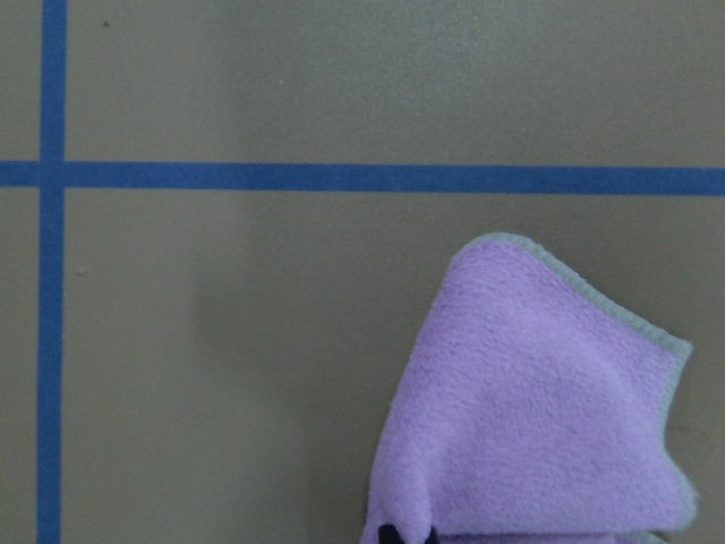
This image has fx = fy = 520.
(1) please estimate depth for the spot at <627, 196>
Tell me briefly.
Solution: Its depth is about 190mm.
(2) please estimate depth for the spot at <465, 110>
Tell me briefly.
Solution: Its depth is about 192mm.
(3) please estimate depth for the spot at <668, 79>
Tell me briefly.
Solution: Its depth is about 188mm.
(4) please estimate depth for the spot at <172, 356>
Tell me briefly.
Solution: Its depth is about 202mm.
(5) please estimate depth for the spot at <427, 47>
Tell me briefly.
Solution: Its depth is about 193mm.
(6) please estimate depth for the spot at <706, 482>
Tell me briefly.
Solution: Its depth is about 191mm.
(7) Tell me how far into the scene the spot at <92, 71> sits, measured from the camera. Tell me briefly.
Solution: It's roughly 200mm from the lens.
